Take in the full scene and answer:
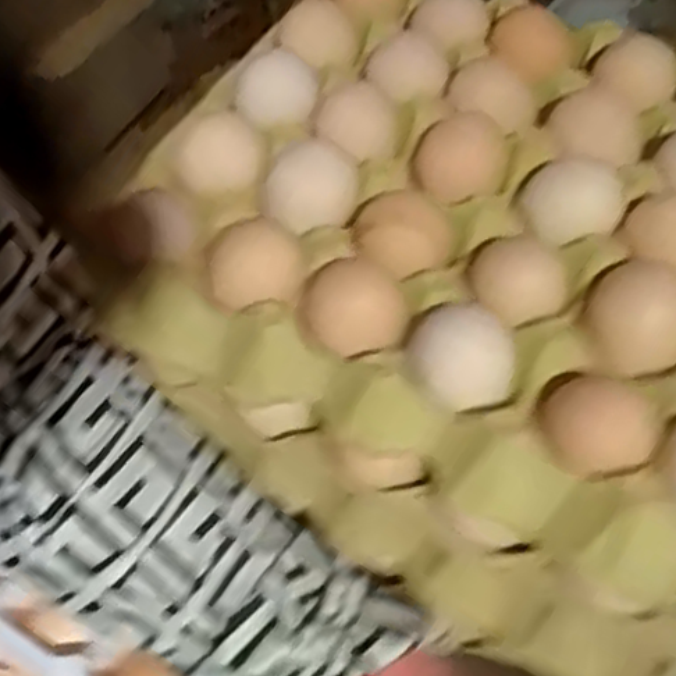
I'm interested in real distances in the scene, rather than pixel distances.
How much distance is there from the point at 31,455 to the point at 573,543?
19.4 cm

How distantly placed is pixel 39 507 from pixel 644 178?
284 mm

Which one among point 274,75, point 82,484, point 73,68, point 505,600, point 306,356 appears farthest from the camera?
point 73,68

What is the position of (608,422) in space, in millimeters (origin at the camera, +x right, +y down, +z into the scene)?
(95, 30, 345)

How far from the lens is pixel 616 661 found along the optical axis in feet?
1.300

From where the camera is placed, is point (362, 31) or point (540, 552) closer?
point (540, 552)

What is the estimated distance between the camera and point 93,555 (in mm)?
340

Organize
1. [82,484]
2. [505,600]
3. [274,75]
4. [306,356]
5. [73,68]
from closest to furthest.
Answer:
1. [82,484]
2. [306,356]
3. [505,600]
4. [274,75]
5. [73,68]

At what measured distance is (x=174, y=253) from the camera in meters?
0.398

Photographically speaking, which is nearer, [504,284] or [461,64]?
[504,284]

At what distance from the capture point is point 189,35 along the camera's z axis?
170.9cm

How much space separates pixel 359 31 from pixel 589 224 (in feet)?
0.523

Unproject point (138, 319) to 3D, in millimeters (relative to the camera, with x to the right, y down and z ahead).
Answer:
(-85, -8, 403)

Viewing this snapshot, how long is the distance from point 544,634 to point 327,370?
0.149m

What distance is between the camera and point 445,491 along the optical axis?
0.369 metres

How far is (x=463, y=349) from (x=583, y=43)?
0.199m

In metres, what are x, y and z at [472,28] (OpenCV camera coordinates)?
(0.066, -0.154, 0.486)

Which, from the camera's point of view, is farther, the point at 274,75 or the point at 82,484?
the point at 274,75

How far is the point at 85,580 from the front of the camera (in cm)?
33.8

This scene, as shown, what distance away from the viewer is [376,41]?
1.601ft

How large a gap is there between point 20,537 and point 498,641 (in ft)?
0.691

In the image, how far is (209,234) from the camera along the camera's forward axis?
0.398m

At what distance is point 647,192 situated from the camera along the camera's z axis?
16.56 inches
